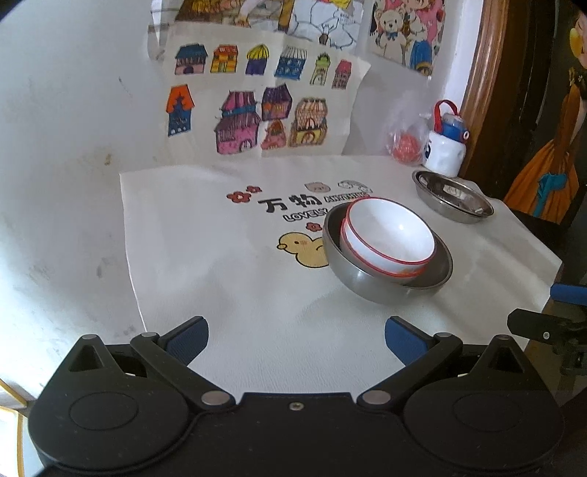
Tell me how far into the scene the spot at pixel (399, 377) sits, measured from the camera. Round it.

7 cm.

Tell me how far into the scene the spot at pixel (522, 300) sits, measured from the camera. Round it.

27 cm.

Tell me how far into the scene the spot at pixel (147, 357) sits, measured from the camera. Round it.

7 cm.

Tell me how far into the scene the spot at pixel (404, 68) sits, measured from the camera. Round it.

49 cm.

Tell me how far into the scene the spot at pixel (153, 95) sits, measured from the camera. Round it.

31 cm.

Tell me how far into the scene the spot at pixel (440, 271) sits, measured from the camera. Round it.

22 cm.

